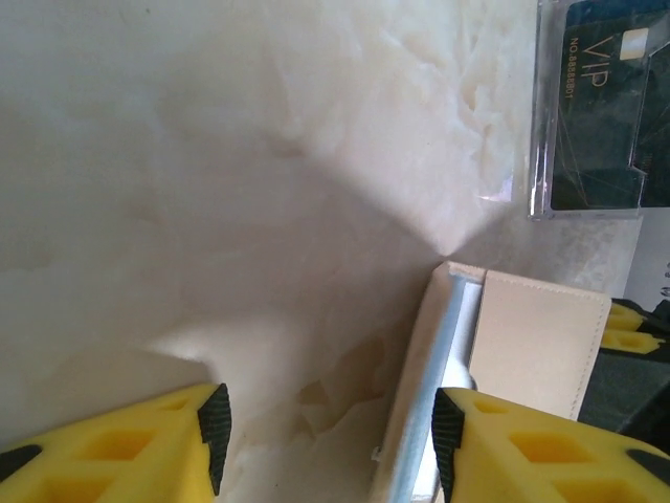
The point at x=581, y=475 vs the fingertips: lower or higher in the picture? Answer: lower
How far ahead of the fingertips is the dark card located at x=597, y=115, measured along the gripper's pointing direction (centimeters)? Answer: 12.6
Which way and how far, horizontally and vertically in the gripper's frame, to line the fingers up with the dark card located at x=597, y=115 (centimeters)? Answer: 12.1 to the right and 4.7 up
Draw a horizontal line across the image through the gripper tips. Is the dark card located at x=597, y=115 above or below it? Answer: above
